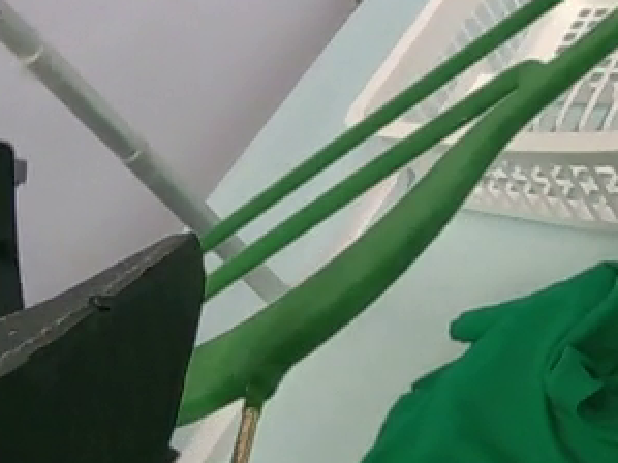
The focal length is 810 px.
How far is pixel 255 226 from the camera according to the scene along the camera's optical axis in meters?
0.928

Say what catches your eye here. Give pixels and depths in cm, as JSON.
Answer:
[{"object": "t-shirt", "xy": [577, 451], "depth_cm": 45.4}]

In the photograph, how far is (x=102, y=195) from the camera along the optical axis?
1.006 meters

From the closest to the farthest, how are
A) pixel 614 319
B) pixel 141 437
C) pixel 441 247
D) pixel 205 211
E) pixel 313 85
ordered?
1. pixel 141 437
2. pixel 614 319
3. pixel 205 211
4. pixel 441 247
5. pixel 313 85

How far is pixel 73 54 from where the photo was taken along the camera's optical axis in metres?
0.956

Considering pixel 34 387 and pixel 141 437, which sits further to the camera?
pixel 141 437

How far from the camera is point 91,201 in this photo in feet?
3.280

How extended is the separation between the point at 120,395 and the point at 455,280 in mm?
609

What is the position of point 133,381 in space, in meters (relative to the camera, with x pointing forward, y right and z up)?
(0.123, -0.024, -0.021)

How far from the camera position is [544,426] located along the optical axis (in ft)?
1.535

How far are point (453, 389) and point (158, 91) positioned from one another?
618 mm

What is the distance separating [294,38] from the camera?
1.157m

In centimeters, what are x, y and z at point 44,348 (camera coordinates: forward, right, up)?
(9.8, -2.9, -1.3)

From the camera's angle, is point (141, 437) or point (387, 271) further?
point (387, 271)

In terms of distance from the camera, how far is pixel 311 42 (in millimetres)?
1179

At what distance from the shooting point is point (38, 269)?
971 mm

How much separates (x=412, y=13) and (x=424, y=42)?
333mm

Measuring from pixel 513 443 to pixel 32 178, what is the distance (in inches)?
25.91
